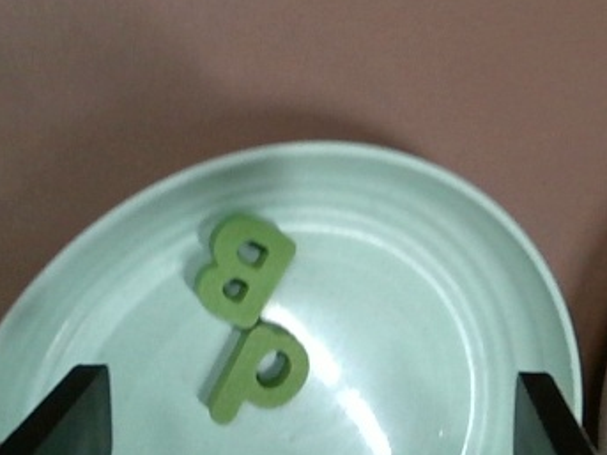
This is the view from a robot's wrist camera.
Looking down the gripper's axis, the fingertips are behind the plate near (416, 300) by 72 millimeters.
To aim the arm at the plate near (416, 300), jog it 30 millimeters to the right and 2 millimeters up.
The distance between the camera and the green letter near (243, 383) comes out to 208 millimeters.
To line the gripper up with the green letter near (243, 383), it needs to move 25 millimeters to the left.
